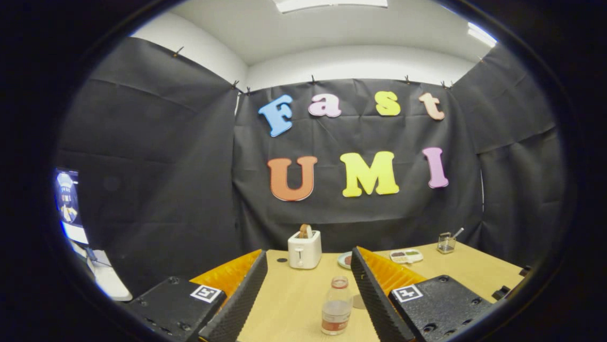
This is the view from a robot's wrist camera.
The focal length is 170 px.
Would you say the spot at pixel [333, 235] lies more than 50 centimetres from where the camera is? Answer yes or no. yes
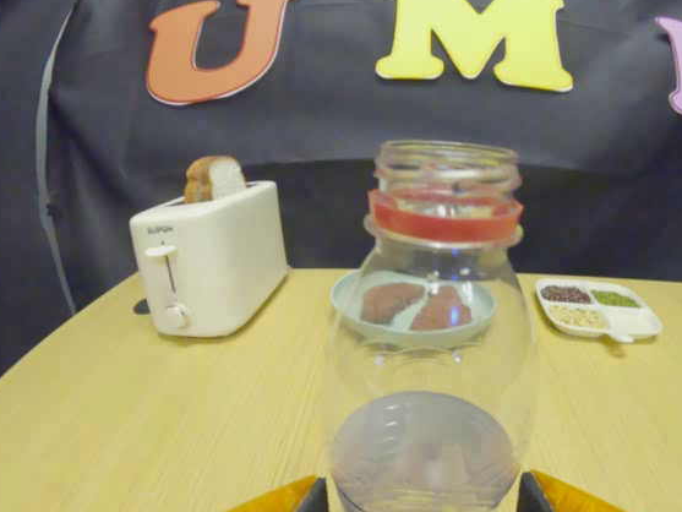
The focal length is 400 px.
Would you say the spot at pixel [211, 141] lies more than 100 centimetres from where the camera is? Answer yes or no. no
